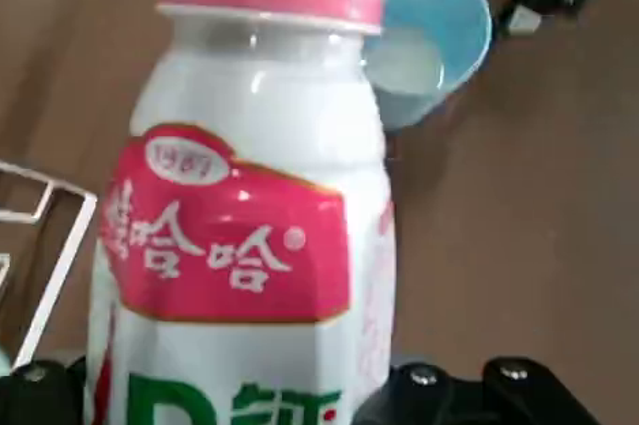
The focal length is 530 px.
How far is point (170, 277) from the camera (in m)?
0.078
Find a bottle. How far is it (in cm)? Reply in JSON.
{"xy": [245, 271], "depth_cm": 7.7}
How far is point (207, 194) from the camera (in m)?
0.077
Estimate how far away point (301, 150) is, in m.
0.079
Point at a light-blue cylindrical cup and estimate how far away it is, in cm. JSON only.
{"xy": [432, 44], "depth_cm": 31.5}
